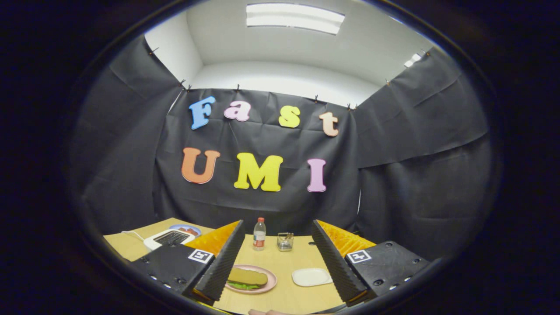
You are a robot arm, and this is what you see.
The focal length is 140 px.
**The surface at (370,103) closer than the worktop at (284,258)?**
No.

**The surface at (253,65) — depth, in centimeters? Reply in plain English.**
In this image, the depth of the surface at (253,65) is roughly 162.6 cm.

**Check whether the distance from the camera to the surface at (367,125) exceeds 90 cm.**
Yes.

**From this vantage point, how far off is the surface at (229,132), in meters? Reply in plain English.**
The surface at (229,132) has a depth from the camera of 1.096 m.

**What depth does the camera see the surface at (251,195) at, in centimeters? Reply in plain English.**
The z-distance from the camera to the surface at (251,195) is 100.8 cm.

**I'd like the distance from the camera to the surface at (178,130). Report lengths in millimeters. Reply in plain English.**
The surface at (178,130) has a depth from the camera of 963 mm.

